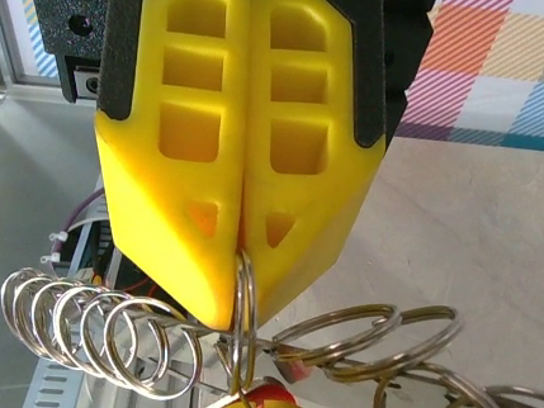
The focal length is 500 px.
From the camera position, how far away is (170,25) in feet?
0.30

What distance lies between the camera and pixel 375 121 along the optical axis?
0.296 feet

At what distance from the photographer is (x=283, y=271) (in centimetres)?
7.9

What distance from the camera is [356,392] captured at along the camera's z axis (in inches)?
16.50

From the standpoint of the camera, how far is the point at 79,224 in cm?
50.8

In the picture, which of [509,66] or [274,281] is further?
[509,66]

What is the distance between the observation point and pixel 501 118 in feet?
2.51

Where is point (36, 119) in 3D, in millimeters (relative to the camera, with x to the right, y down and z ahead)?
(-301, -107, 633)

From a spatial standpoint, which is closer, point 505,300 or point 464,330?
point 464,330

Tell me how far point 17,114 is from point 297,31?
635mm

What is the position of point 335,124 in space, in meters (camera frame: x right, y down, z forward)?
(0.011, -0.014, 0.089)

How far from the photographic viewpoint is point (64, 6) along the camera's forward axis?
12.1cm

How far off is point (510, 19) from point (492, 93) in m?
0.11

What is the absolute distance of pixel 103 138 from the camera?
0.08 m

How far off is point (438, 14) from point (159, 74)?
25.64 inches

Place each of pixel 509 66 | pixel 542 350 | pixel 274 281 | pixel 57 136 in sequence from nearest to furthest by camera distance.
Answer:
pixel 274 281 < pixel 542 350 < pixel 57 136 < pixel 509 66

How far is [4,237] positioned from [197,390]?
0.26 metres

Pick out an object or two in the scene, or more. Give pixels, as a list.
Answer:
- key (270, 390)
